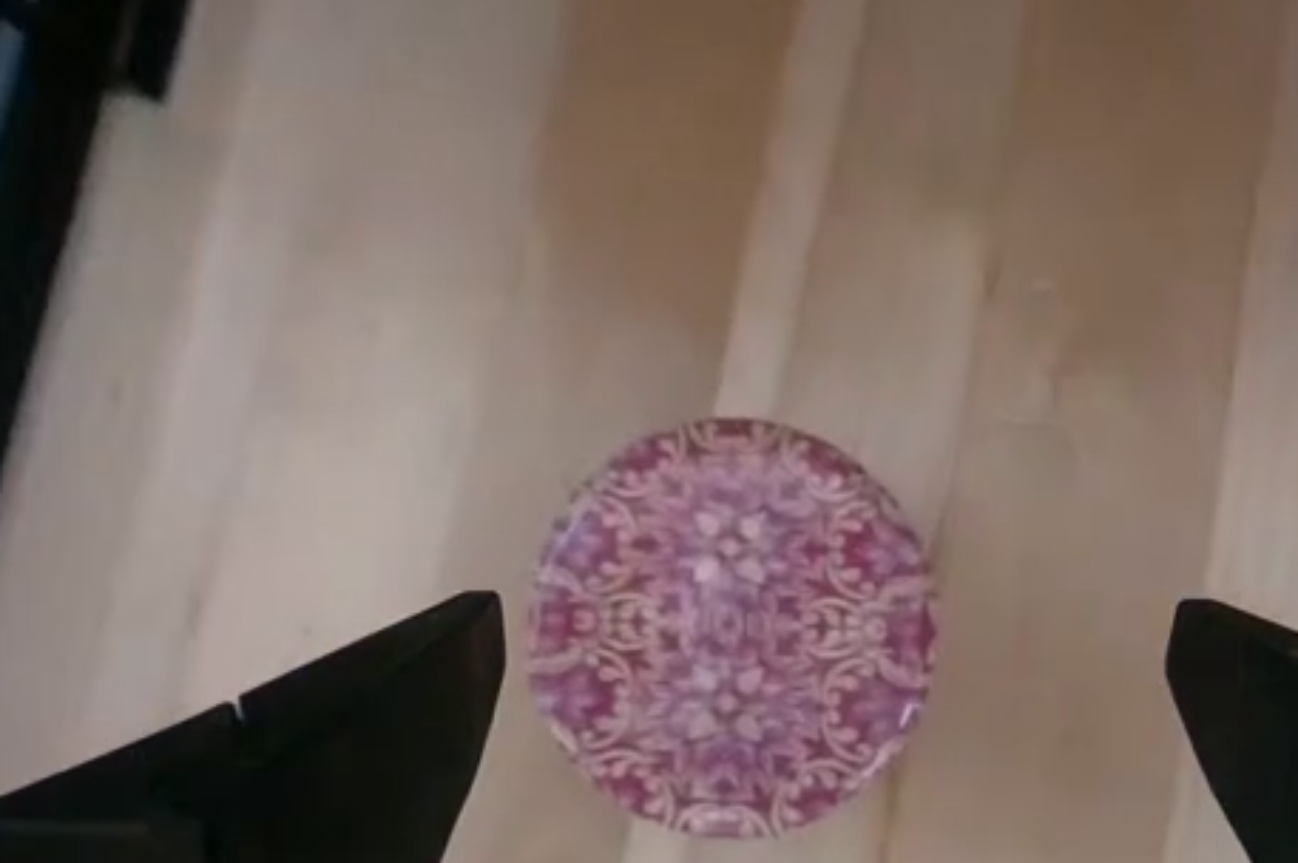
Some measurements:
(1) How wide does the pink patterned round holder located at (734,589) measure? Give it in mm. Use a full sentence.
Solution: The span of the pink patterned round holder located at (734,589) from edge to edge is 59 millimetres.
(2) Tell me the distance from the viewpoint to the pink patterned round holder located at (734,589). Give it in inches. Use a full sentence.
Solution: The distance from the camera to the pink patterned round holder located at (734,589) is 5.3 inches.
